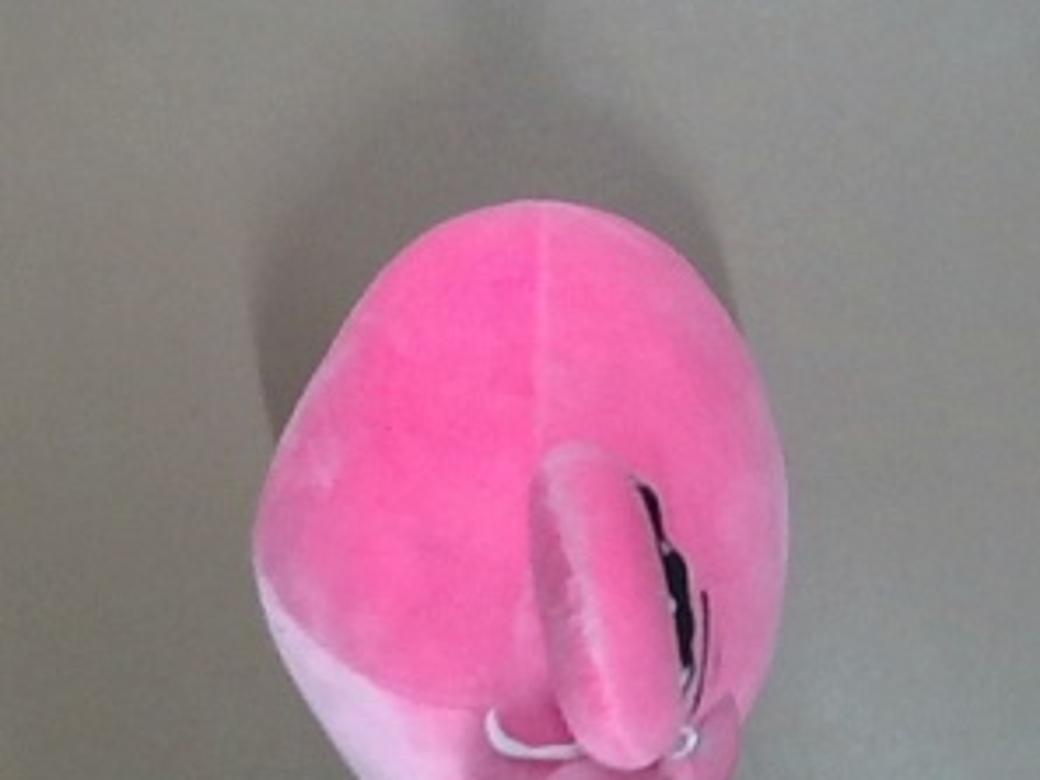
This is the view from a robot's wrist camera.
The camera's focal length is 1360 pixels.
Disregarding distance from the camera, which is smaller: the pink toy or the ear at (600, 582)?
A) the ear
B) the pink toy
A
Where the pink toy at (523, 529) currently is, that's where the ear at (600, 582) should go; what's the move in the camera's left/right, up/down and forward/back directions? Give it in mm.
Left: 13 millimeters / up: 6 millimeters / forward: 30 millimeters.
